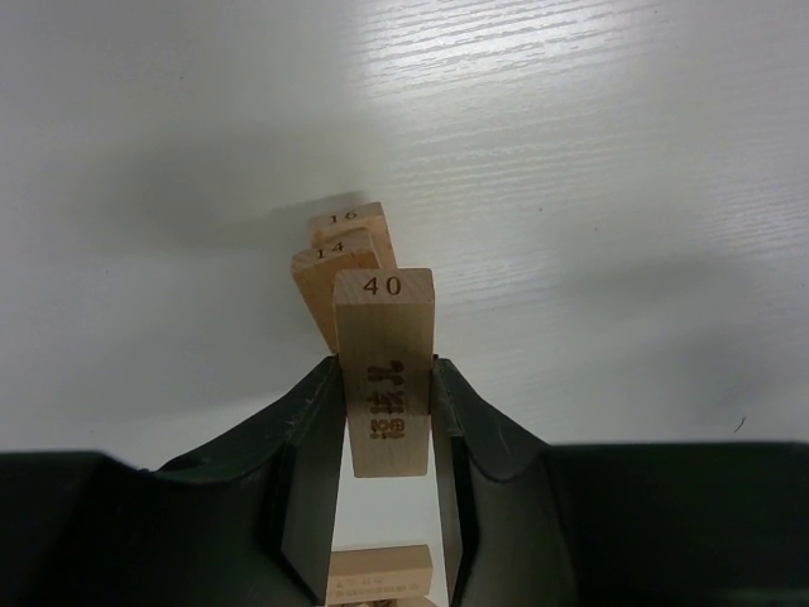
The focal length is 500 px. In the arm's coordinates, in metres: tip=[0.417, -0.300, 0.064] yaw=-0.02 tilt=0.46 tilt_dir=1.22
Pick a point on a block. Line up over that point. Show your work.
Block: pixel (383, 306)
Where the gripper would land: (386, 365)
Offset right in the picture ≈ -0.003 m
Offset up in the picture ≈ 0.029 m
Picture right, in the arm's axes = (cos(yaw), sin(yaw)) = (cos(-0.02), sin(-0.02)) = (1.000, -0.020)
Picture up, in the arm's axes = (-sin(yaw), cos(yaw)) = (0.020, 1.000)
Move = offset right · picture right + offset up · picture up = -0.003 · (1.000, -0.020) + 0.029 · (0.020, 1.000) = (-0.002, 0.029) m
Goal = tip + move = (0.417, -0.300) + (-0.002, 0.029) = (0.415, -0.271) m
Length of the move = √((-0.002)² + 0.029²) = 0.029 m
Lined up before moving (within 0.02 m)? 0.029 ≥ 0.02, so no
